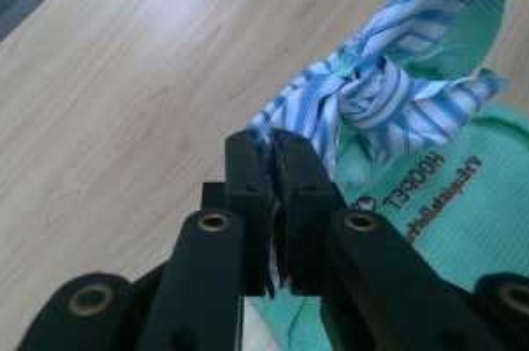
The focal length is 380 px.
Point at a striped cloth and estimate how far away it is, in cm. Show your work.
Location: (406, 111)
Opposite edges: (363, 28), (459, 129)
Size in pixels = sqrt((459 - 363)**2 + (129 - 28)**2) = 139 px
True size ~ 4.4 cm
Depth = focal length * true size / size in pixels = 380 * 4.4 / 139 = 12.0 cm
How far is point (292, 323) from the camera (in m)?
0.200
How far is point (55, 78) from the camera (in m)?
0.324
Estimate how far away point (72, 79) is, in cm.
31.8
